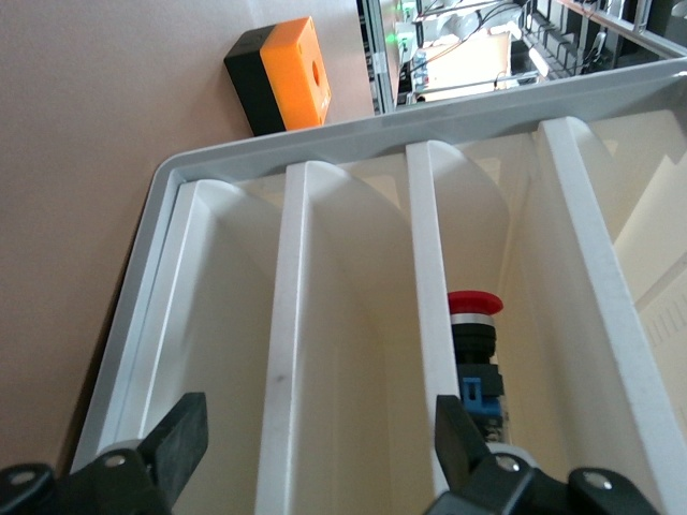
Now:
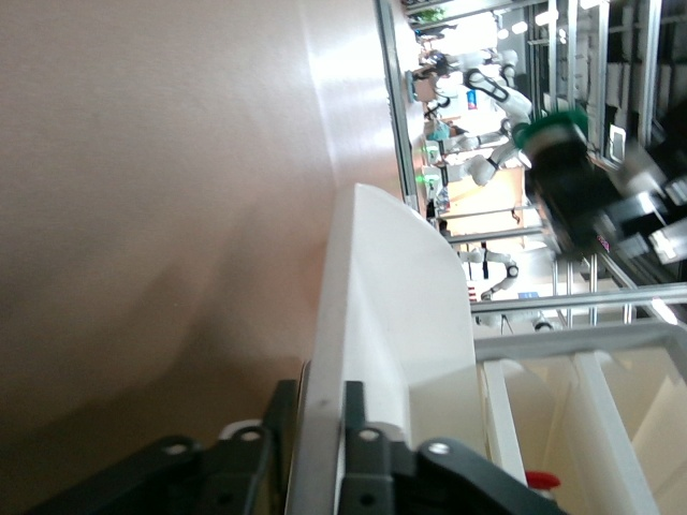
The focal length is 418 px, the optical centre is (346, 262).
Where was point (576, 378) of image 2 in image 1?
[539, 162]
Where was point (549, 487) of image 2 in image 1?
[488, 310]
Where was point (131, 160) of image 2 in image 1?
out of view
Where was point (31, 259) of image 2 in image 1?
out of view
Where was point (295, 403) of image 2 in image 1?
on the gripper
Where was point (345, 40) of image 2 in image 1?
out of view
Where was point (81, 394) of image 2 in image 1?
out of view
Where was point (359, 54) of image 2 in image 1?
out of view
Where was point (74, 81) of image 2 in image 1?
out of view
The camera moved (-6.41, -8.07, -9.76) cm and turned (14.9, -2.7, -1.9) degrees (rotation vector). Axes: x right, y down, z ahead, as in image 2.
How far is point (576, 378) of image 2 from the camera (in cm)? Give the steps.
Same point in image 1: (539, 162)
Lens distortion: small
Without the rotation = (539, 162) rotated by (-14.9, 2.7, 1.9) degrees = (560, 278)
Shift in y = 278 - 378 = -100 px
Pixels from centre = 278 - 262 = 16 px
Depth = (focal length * move down - pixels from centre * move ahead) / shift = (418 * (-8.07) - 16 * (-9.76)) / (-100) = (-3373.26 - (-156.16)) / (-100) = -3217.1 / (-100) = 32.2 cm
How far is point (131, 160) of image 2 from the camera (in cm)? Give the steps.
Same point in image 1: out of view, so can't triangulate
Depth by eye ≈ 18.3 cm
